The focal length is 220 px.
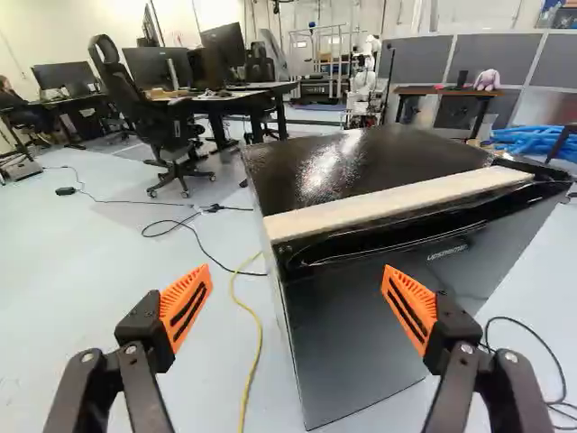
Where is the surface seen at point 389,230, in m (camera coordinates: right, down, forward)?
(0.111, 0.006, 0.262)

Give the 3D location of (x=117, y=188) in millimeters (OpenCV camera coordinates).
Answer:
(-1971, -412, 2330)

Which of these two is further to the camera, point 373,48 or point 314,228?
point 373,48

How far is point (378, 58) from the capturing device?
2.43 meters

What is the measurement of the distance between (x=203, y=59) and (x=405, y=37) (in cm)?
236.3

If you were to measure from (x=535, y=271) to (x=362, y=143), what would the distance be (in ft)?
4.70

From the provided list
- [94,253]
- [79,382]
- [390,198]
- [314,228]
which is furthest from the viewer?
[94,253]

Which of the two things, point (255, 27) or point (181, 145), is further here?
point (255, 27)

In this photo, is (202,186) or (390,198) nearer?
(390,198)

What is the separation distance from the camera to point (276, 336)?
953 mm

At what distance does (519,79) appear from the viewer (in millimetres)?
2404

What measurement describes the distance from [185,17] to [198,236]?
20.834 feet

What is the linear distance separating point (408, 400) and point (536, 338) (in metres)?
0.67

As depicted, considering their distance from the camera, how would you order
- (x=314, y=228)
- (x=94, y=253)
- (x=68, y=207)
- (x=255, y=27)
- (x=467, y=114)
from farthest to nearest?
(x=255, y=27) > (x=467, y=114) > (x=68, y=207) > (x=94, y=253) > (x=314, y=228)

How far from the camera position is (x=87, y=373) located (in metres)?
0.09

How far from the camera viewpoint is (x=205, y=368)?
0.86 meters

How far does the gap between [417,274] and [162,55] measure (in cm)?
285.4

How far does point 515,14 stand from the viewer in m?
4.70

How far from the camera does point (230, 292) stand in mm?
1150

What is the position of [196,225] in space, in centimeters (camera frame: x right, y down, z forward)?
(-78.7, 0.3, 166.7)

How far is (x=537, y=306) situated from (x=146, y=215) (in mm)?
2645

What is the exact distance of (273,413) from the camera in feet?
2.41

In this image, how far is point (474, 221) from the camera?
0.953 ft
